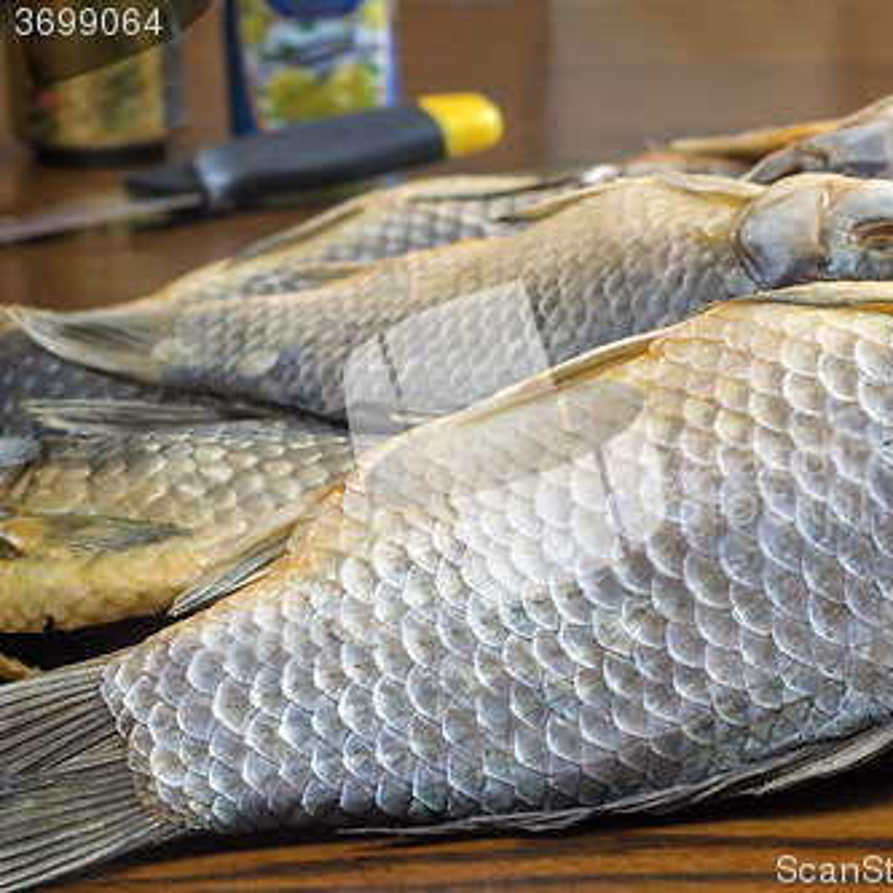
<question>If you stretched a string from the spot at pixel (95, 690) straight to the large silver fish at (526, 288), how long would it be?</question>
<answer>Estimated: 11.8cm.</answer>
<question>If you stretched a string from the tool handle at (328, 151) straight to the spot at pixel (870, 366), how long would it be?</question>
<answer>Estimated: 31.1cm.</answer>
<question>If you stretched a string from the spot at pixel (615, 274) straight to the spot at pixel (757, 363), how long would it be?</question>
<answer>Estimated: 6.3cm.</answer>
